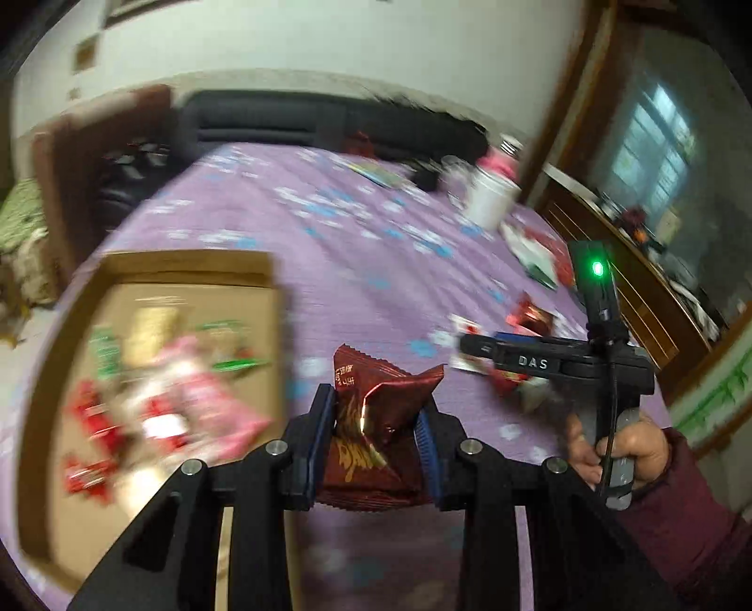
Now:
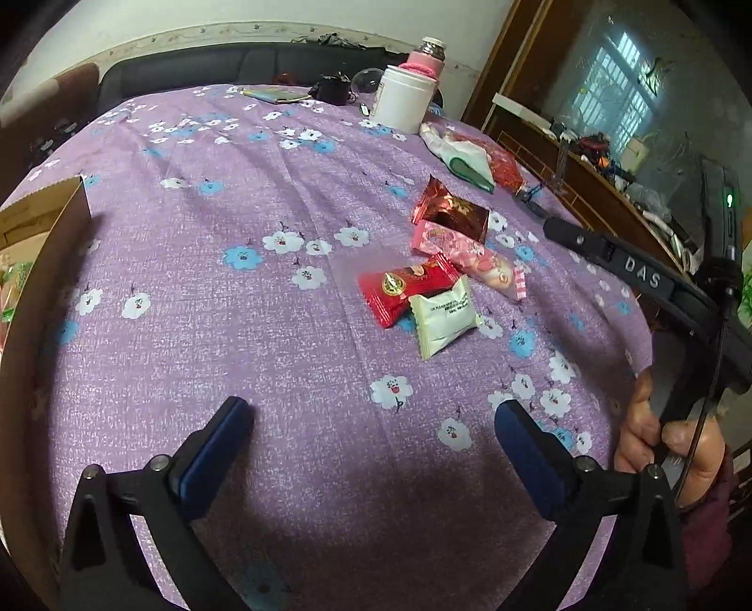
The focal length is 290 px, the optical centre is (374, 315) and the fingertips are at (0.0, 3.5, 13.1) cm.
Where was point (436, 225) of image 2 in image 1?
[527, 330]
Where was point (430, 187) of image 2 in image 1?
[523, 301]
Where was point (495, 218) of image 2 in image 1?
[558, 317]
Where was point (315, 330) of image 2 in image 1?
[463, 399]
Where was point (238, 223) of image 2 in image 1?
[410, 321]
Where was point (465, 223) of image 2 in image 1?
[543, 327]
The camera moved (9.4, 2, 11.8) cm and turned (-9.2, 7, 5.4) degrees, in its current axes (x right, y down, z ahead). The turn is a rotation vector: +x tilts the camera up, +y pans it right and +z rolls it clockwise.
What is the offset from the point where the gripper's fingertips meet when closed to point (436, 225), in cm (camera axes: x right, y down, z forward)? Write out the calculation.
Match in image 1: (527, 330)
Lens distortion: too large to triangulate
Depth ≈ 21.2 cm
Right of the camera ≈ 4.8 cm
Down from the camera ≈ -7.0 cm
Offset = (right, down, depth) − fingertips = (4.8, -7.0, 21.2) − (0.0, 3.5, 13.1) = (4.8, -10.5, 8.1) cm
Is that point where the fingertips would close? no
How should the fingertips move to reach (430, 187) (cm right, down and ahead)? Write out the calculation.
Match in image 1: (523, 301)
Lens distortion: too large to triangulate
Depth ≈ 22.9 cm
Right of the camera ≈ 4.9 cm
Down from the camera ≈ -11.1 cm
Offset = (right, down, depth) − fingertips = (4.9, -11.1, 22.9) − (0.0, 3.5, 13.1) = (4.9, -14.6, 9.8) cm
Is that point where the fingertips would close? no
